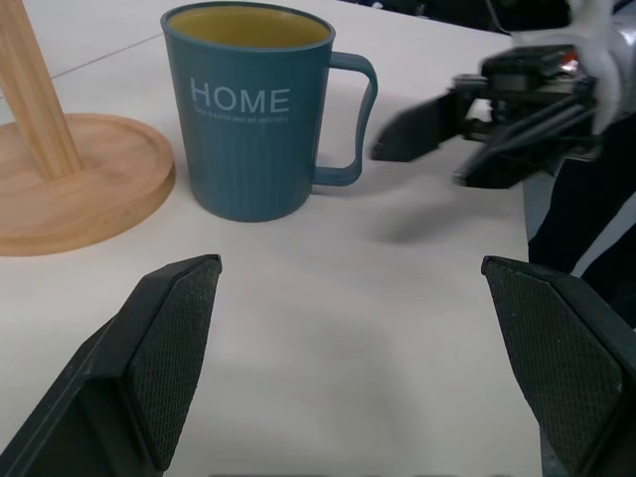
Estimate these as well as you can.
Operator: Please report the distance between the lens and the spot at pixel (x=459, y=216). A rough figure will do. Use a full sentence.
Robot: Along the camera's viewing axis, the spot at pixel (x=459, y=216) is 0.25m out.
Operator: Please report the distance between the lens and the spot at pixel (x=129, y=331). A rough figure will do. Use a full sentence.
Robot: Along the camera's viewing axis, the spot at pixel (x=129, y=331) is 0.06m out.
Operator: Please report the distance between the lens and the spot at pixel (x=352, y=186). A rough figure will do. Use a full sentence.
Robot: Along the camera's viewing axis, the spot at pixel (x=352, y=186) is 0.26m out.
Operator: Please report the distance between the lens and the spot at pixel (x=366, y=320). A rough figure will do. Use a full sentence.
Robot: Along the camera's viewing axis, the spot at pixel (x=366, y=320) is 0.18m out.
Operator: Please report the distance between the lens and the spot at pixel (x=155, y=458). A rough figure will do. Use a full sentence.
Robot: Along the camera's viewing axis, the spot at pixel (x=155, y=458) is 0.07m out.
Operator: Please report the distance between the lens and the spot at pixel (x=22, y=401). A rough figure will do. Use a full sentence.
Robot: Along the camera's viewing axis, the spot at pixel (x=22, y=401) is 0.14m out.
